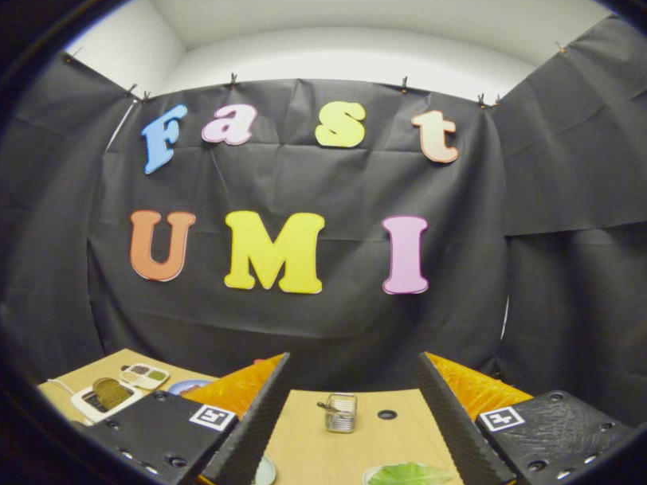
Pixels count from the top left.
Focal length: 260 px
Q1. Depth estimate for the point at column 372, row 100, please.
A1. Approx. 0.946 metres.

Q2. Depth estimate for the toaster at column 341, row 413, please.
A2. Approx. 0.518 metres.

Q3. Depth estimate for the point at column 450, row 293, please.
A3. Approx. 0.852 metres.

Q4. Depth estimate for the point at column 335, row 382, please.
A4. Approx. 0.843 metres.

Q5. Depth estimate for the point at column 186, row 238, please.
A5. Approx. 0.910 metres.

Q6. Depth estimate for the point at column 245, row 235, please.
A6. Approx. 0.912 metres.

